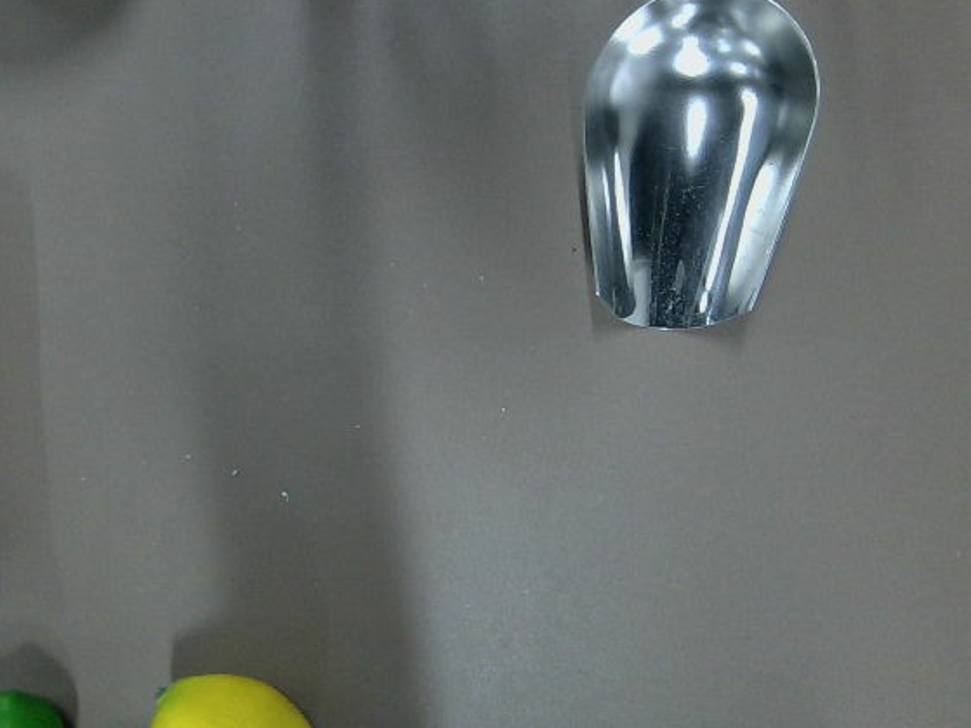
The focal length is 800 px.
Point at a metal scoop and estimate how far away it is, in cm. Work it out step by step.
Pixel: (702, 94)
Edge pixels: (590, 80), (806, 145)
Size in pixels = √((806 - 590)² + (145 - 80)²) = 226 px
Actual size ≈ 9.5 cm
Distance = focal length × actual size / size in pixels = 800 × 9.5 / 226 = 33.6 cm
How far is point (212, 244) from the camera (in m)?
0.391
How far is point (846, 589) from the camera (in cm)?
36.8
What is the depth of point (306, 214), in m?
0.388
